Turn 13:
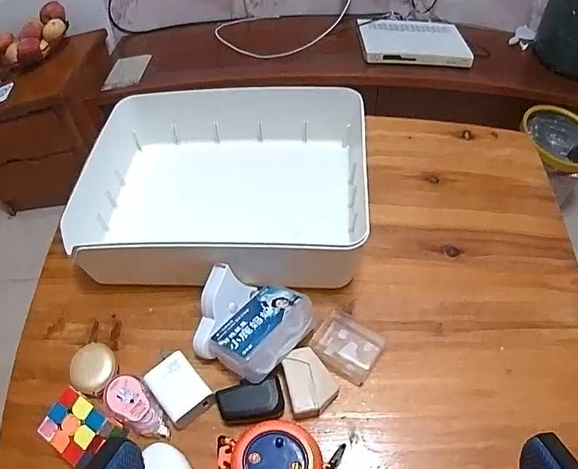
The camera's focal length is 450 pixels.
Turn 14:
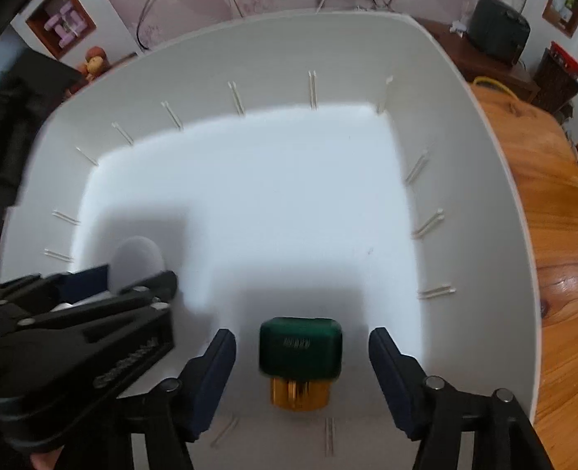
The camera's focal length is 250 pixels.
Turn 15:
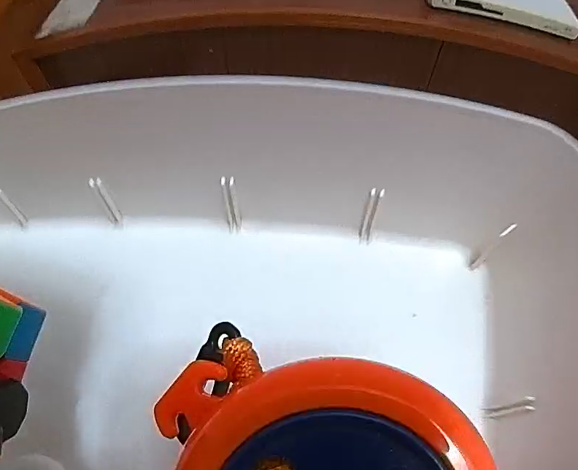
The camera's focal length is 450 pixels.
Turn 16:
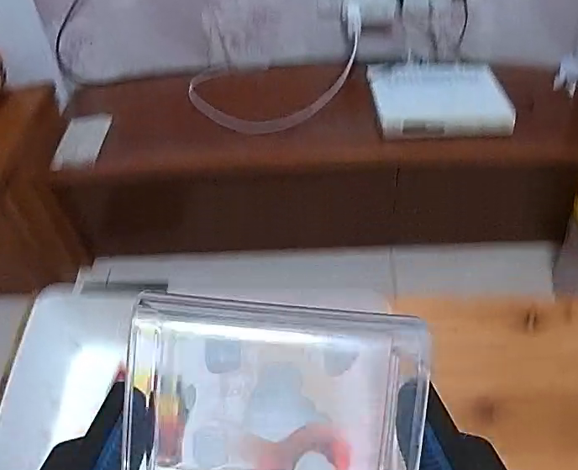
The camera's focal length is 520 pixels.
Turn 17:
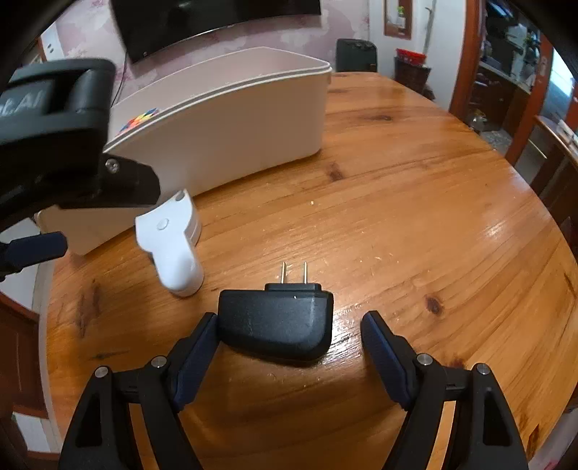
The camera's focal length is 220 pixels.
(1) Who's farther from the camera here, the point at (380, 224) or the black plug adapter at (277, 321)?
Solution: The point at (380, 224).
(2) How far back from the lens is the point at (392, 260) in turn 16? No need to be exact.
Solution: 1351 millimetres.
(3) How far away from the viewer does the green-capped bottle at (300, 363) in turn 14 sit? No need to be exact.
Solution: 95 millimetres.
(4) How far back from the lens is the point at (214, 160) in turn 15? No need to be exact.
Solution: 169 millimetres.
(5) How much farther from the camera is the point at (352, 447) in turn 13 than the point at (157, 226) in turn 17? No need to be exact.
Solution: 214 millimetres.
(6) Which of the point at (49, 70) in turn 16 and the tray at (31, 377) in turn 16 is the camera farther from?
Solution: The point at (49, 70) in turn 16.
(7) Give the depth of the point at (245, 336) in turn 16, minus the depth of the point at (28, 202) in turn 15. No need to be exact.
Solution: -95 millimetres.
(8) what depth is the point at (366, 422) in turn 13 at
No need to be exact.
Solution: 374 millimetres.
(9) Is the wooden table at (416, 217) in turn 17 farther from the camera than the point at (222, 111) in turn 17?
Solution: Yes.
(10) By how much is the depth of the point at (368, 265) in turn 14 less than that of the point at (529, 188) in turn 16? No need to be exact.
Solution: 1014 millimetres.
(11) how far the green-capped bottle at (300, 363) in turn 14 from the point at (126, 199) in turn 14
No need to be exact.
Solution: 190 millimetres.
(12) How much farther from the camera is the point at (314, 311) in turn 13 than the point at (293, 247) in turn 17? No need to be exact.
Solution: 297 millimetres.
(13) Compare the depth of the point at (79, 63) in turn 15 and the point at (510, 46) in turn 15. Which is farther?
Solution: The point at (79, 63) in turn 15.
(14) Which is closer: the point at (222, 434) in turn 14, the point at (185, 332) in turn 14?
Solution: The point at (222, 434) in turn 14.
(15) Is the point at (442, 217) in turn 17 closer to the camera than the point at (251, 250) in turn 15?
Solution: Yes.
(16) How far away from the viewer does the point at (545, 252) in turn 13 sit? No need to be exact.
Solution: 477 millimetres.
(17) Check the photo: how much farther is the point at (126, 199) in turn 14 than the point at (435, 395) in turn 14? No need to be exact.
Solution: 127 millimetres.
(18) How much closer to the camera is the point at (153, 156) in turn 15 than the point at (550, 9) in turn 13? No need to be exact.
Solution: 981 millimetres.
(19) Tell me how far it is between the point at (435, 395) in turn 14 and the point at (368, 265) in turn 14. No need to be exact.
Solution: 90 millimetres.
